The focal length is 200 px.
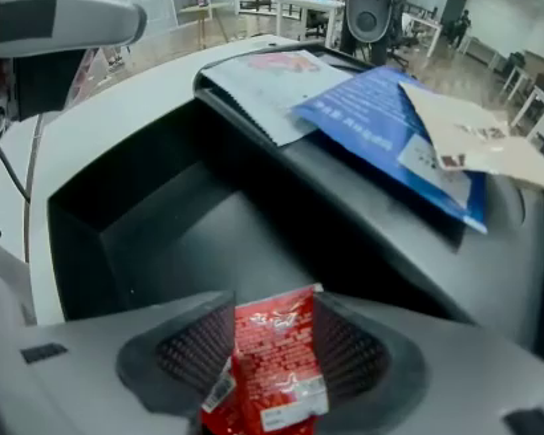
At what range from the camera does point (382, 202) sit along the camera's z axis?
2.94 inches

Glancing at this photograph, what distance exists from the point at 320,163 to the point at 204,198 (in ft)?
0.33

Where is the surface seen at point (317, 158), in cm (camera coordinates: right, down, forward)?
(2.1, -2.6, 8.5)

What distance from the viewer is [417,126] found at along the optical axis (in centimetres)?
8.0

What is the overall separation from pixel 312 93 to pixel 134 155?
0.418 ft

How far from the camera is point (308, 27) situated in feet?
7.12

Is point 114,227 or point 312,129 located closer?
point 312,129

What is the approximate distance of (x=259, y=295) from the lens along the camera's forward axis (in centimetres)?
12.1

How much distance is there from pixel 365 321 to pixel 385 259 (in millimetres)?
26

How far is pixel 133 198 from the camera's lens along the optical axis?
0.475ft

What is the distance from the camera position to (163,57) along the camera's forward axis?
90.74 inches

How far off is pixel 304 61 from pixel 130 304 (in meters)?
0.21

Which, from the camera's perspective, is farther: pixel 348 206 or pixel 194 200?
pixel 194 200

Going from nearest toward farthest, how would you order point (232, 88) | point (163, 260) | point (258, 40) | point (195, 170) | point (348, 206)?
point (348, 206), point (232, 88), point (163, 260), point (195, 170), point (258, 40)

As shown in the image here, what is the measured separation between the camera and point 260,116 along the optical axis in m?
0.09

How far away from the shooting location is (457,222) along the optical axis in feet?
0.23

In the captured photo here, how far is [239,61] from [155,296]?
168 millimetres

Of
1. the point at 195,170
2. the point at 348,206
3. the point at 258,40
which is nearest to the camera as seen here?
the point at 348,206

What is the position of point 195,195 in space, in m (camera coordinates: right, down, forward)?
(-0.061, -0.017, 0.155)

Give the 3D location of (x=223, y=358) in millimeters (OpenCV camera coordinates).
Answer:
(-27, 79, 100)

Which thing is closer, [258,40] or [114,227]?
[114,227]

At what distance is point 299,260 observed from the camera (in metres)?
0.13

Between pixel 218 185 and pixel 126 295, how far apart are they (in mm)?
107
